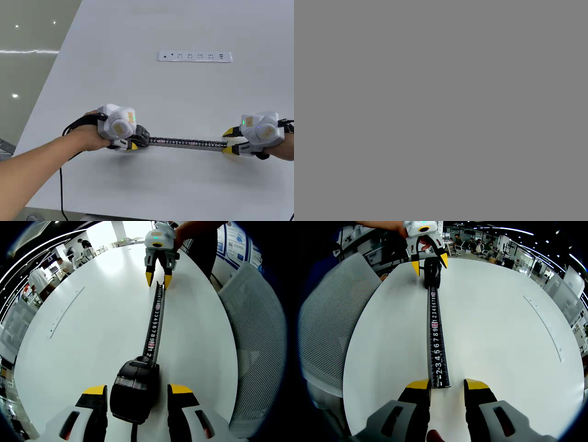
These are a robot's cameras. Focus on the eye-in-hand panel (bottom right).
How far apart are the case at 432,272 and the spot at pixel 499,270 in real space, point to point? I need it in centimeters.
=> Around 48.2 centimeters, point to point.
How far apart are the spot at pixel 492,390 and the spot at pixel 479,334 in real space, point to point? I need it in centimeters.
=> Around 10.2 centimeters, point to point.
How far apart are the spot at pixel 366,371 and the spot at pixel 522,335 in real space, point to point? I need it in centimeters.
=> Around 33.4 centimeters, point to point.
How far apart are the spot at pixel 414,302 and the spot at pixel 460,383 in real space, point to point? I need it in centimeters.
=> Around 19.7 centimeters, point to point.
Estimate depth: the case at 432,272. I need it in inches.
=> About 8.5 inches.
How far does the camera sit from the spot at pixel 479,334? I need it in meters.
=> That's 0.174 meters.
